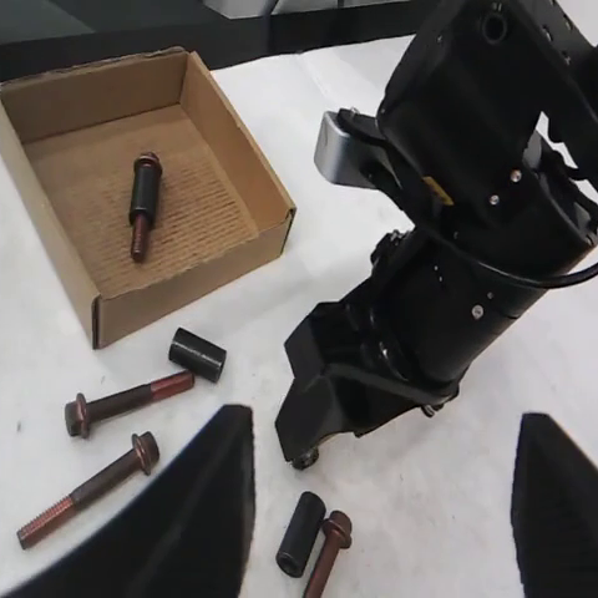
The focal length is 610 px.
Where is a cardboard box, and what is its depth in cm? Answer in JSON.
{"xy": [194, 278], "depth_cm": 35.7}
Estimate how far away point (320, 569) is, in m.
0.298
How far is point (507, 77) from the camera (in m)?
0.226
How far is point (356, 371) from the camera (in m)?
0.270
